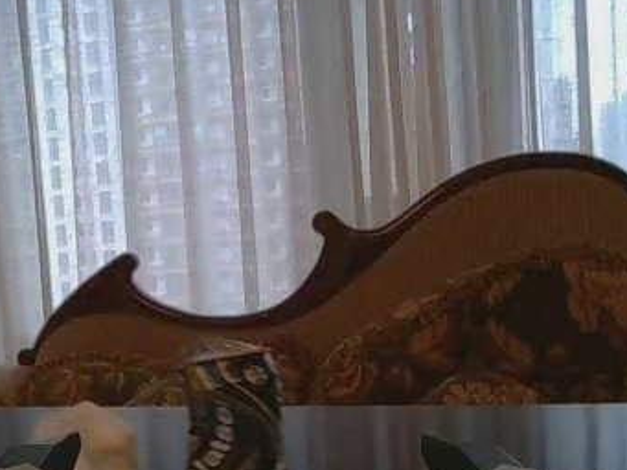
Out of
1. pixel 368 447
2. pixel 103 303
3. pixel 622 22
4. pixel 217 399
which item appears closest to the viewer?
pixel 217 399

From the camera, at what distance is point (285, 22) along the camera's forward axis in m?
2.492

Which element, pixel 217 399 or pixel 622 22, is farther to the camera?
pixel 622 22

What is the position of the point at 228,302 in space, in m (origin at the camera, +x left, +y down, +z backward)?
(0.300, 0.239, -2.528)

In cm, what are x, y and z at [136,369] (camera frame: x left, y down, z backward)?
(43.1, 33.1, -171.1)

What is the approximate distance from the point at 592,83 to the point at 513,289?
3.728ft

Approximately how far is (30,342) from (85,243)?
0.441 meters

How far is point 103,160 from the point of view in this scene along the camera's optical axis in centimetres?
255.7

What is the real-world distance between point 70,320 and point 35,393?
0.294 m

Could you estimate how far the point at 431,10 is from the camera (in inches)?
97.37

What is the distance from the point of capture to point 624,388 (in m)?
1.492

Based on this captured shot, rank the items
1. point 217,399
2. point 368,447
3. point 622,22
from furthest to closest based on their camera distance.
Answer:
point 622,22
point 368,447
point 217,399

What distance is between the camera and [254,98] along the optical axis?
2.505 meters

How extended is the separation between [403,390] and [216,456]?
3.862 feet

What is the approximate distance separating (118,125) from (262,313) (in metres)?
1.057

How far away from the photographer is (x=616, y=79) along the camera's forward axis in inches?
95.36

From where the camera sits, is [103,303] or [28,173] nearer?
[103,303]

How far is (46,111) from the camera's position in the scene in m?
2.574

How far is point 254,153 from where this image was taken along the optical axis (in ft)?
8.226

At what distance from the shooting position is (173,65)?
8.287 ft

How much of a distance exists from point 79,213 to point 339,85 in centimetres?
102.9

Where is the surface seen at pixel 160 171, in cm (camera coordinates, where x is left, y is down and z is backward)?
(54.4, -22.5, -253.8)
